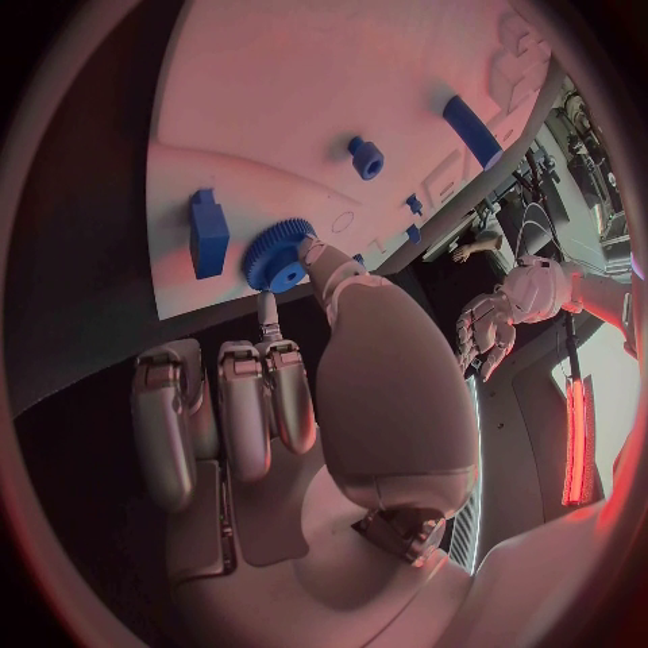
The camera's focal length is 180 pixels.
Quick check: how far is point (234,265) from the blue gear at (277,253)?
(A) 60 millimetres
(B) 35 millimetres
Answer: (B) 35 millimetres
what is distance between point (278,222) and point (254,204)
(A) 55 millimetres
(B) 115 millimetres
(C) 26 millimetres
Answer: (C) 26 millimetres
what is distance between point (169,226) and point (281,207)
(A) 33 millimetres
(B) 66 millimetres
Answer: (B) 66 millimetres
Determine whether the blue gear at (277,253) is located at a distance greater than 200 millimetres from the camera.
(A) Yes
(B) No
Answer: (B) No
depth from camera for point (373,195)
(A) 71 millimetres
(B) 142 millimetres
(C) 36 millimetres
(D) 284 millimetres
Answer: (B) 142 millimetres
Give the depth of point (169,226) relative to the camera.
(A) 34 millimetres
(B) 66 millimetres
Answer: (B) 66 millimetres
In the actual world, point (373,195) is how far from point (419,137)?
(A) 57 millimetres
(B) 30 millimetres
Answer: (A) 57 millimetres
